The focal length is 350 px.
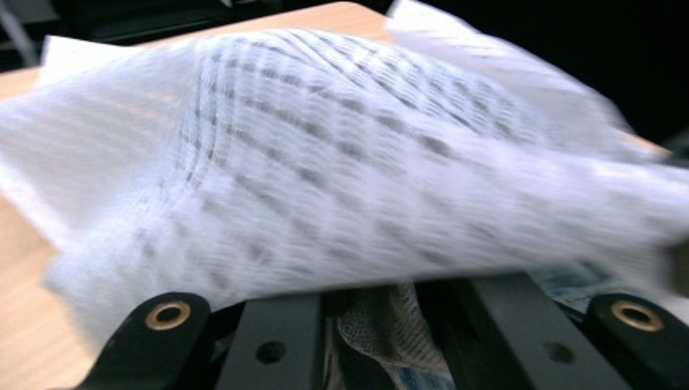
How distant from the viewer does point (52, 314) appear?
0.579 feet

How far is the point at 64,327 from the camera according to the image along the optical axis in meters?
0.173

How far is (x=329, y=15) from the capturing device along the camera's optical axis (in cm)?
51.1

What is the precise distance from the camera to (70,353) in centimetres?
16.7

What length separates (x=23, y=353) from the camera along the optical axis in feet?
0.536

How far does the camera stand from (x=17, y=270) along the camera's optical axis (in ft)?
0.624

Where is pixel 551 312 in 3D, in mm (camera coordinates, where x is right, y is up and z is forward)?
(34, -19, 56)

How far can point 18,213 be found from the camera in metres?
0.216

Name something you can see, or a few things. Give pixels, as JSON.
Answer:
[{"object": "raised mesh", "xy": [350, 163]}, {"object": "garment", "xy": [377, 342]}]

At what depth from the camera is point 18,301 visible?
179mm
